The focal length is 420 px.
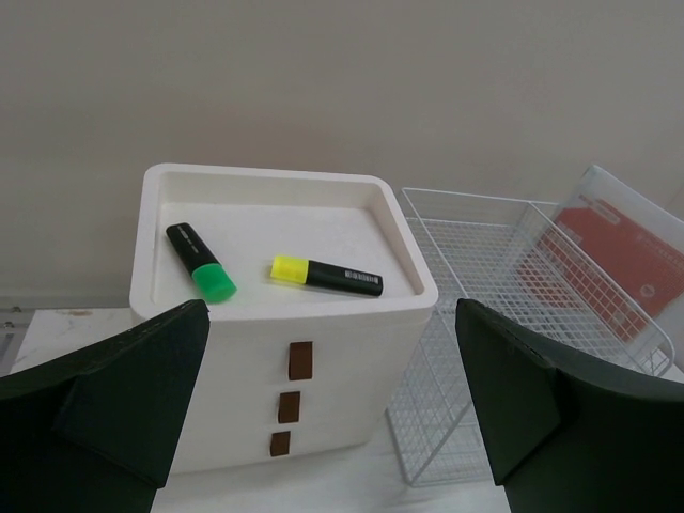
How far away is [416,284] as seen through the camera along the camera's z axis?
41.4cm

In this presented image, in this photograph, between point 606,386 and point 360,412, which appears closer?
point 606,386

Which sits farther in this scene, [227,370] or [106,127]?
[106,127]

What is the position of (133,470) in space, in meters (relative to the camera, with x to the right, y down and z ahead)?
(-0.051, 0.050, 0.099)

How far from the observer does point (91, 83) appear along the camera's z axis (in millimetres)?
458

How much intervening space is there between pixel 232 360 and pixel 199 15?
360 millimetres

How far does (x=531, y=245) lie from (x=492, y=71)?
28.0 centimetres

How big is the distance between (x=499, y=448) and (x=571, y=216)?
2.028ft

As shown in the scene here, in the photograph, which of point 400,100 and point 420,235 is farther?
point 420,235

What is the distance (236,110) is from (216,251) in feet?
0.69

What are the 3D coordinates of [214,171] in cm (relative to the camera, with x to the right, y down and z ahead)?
(-13.8, -9.6, 44.1)

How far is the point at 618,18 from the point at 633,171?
0.931ft

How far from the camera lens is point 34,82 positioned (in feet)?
1.47

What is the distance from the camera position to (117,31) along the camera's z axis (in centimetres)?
43.2

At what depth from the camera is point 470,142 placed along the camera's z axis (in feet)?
2.01

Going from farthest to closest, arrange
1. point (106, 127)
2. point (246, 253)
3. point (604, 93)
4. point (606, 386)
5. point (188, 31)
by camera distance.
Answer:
point (604, 93) > point (106, 127) > point (188, 31) > point (246, 253) > point (606, 386)

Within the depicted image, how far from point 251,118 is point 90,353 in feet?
1.56

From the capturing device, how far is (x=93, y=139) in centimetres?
49.7

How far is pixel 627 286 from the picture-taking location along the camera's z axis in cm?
56.1

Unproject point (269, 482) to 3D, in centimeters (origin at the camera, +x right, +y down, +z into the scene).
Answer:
(-8.7, 25.4, 47.9)

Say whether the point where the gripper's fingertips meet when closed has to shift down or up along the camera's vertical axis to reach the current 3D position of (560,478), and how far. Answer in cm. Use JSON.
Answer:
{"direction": "down", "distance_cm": 2.5}

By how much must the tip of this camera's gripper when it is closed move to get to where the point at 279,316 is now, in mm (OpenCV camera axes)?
(-47, 28, 190)

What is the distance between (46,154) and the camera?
49.7cm

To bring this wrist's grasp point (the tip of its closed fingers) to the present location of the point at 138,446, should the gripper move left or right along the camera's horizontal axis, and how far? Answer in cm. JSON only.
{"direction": "left", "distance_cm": 4.5}

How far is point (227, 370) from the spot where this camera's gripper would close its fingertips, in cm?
24.7

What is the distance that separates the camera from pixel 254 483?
474 mm

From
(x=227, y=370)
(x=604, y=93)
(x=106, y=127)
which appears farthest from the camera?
(x=604, y=93)
